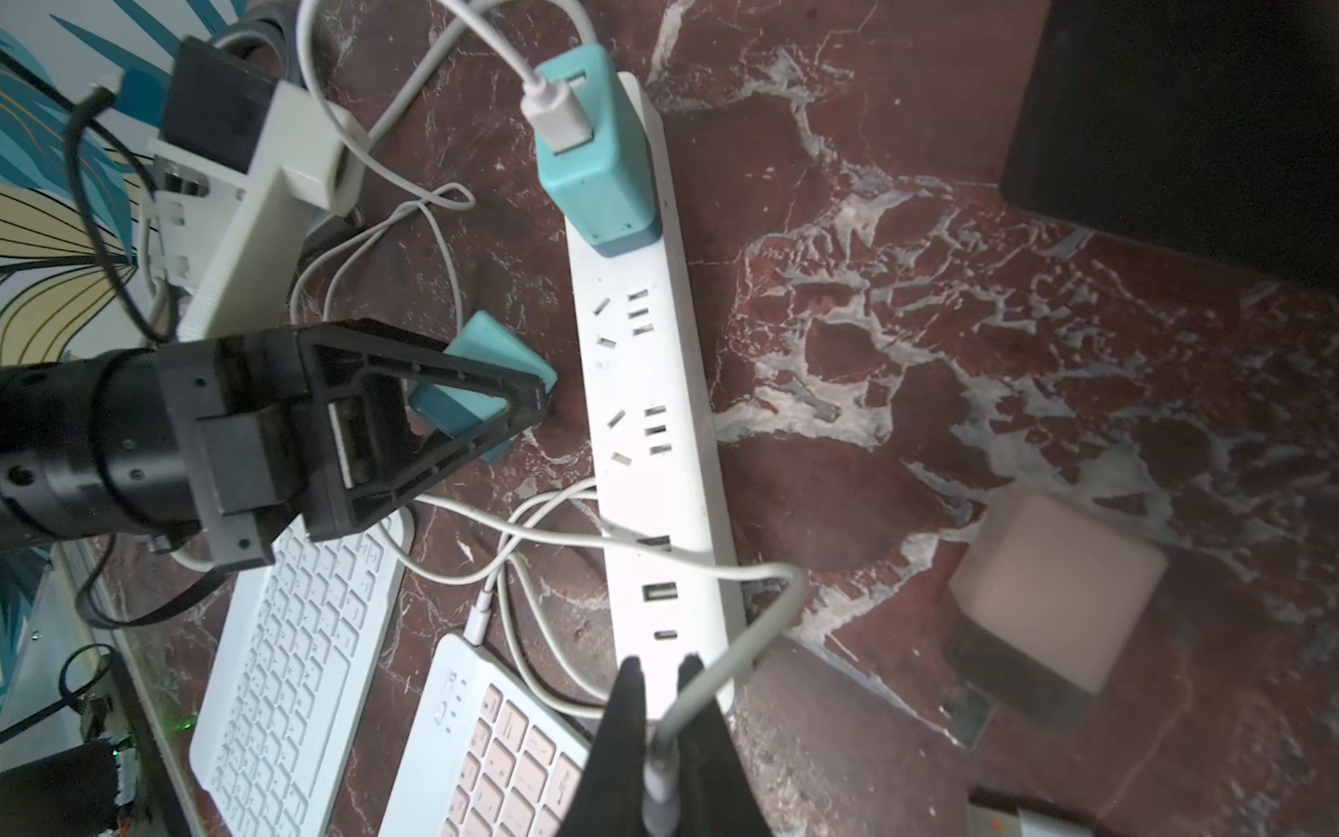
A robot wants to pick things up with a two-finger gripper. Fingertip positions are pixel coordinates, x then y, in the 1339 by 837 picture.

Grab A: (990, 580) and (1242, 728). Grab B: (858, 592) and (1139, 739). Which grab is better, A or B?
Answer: B

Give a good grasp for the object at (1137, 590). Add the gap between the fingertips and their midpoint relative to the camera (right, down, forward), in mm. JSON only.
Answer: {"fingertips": [[921, 533], [1133, 642]], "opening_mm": 50, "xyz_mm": [98, 44, 128]}

